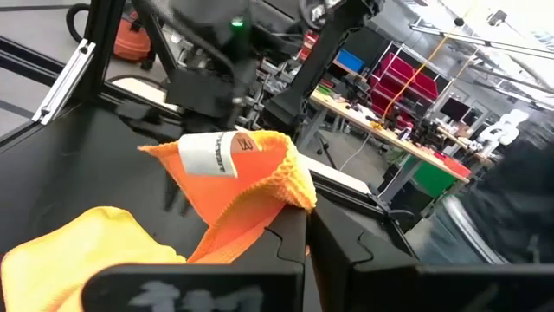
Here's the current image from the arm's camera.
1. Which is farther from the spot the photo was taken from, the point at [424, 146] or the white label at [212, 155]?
the point at [424, 146]
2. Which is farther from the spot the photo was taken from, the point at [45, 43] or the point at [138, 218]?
the point at [45, 43]
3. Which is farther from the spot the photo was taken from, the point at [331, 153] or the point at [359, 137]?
the point at [359, 137]
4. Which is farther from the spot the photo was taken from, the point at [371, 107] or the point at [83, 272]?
the point at [371, 107]
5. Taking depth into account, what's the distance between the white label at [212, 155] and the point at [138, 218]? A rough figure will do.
0.3 m
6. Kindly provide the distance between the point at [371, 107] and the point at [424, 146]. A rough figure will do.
0.6 m
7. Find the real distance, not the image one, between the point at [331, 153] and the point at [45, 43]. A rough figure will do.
2.8 m
